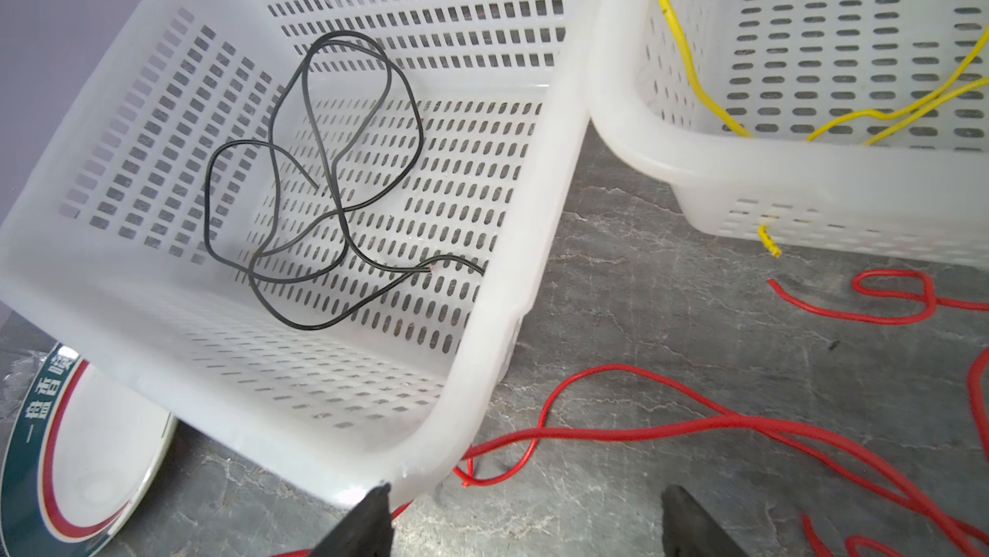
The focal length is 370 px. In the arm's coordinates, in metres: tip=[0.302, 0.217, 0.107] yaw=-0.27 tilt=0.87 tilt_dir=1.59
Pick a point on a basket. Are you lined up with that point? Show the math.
Basket: pixel (804, 54)
Where the gripper would land if it went straight down: (584, 476)
Error right in the image ≈ 0.133 m
Error up in the image ≈ 0.198 m
Image right, in the arm's axes = (cos(yaw), sin(yaw)) = (cos(-0.27), sin(-0.27)) = (0.964, -0.267)
Image up, in the arm's axes = (-sin(yaw), cos(yaw)) = (0.267, 0.964)
Move = error right × image right + error up × image up = 0.133 × (0.964, -0.267) + 0.198 × (0.267, 0.964) = (0.181, 0.155) m
Target = tip + move = (0.302, 0.217) + (0.181, 0.155) = (0.483, 0.372) m
Distance to move = √(0.181² + 0.155²) = 0.238 m
Lined up (within 0.02 m)? 0.238 ≥ 0.02, so no
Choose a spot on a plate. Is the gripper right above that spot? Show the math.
Plate: pixel (92, 436)
Where the gripper would land if it went straight down: (584, 476)
Error right in the image ≈ -0.398 m
Error up in the image ≈ 0.023 m
Image right, in the arm's axes = (cos(yaw), sin(yaw)) = (cos(-0.27), sin(-0.27)) = (0.964, -0.267)
Image up, in the arm's axes = (-sin(yaw), cos(yaw)) = (0.267, 0.964)
Move = error right × image right + error up × image up = -0.398 × (0.964, -0.267) + 0.023 × (0.267, 0.964) = (-0.378, 0.128) m
Target = tip + move = (0.302, 0.217) + (-0.378, 0.128) = (-0.076, 0.345) m
Distance to move = √((-0.378)² + 0.128²) = 0.399 m
Lined up (within 0.02 m)? 0.399 ≥ 0.02, so no
